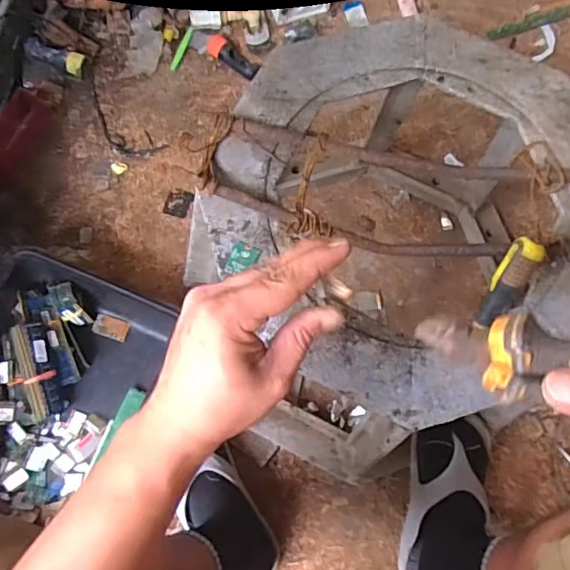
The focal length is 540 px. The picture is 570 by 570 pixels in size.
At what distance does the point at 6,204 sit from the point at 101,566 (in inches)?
28.67

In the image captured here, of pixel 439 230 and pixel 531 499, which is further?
pixel 439 230

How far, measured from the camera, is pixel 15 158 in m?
0.881

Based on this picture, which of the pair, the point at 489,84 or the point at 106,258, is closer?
the point at 489,84

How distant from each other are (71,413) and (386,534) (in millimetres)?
471

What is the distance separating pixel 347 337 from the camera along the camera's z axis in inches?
18.22

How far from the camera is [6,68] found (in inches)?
34.81

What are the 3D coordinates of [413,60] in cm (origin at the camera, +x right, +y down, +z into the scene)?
(13.1, -23.1, 55.4)

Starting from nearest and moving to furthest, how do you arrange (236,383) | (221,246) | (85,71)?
(236,383) < (221,246) < (85,71)

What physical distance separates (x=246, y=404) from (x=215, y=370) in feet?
0.087

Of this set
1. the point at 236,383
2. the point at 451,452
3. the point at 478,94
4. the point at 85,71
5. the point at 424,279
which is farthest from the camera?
the point at 85,71

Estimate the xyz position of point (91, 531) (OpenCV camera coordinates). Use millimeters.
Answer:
(-98, 125, 274)

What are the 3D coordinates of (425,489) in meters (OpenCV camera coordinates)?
(0.186, 0.269, 0.713)

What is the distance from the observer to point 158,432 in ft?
0.962

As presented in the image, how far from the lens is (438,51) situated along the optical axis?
0.554 meters

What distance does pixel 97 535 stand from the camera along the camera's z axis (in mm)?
273

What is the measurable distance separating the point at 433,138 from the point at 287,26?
13.26 inches

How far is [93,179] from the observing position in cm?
89.7

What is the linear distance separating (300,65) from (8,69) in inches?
23.57

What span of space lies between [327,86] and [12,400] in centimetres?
57.6

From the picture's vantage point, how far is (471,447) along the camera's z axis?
0.709 meters

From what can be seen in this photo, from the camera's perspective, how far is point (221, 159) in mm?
510

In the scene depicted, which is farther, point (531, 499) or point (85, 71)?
point (85, 71)
